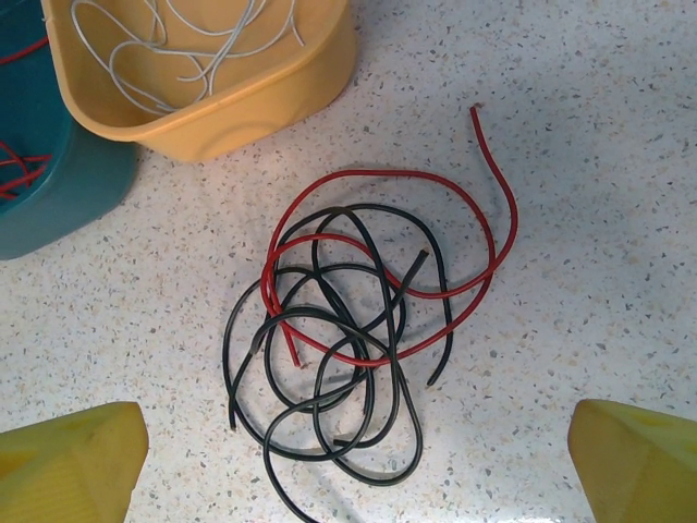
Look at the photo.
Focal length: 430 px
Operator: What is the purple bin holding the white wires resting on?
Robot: The bin is yellow-orange, not purple; it's on the pale tabletop.
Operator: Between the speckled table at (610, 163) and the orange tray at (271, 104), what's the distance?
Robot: Around 17.5cm, point to point.
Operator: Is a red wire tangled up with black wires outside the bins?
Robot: Yes, it is.
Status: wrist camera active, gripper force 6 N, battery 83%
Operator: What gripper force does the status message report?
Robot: The status message reports a gripper force of 6 N.
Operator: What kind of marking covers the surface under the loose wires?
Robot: It is covered in small scattered specks.
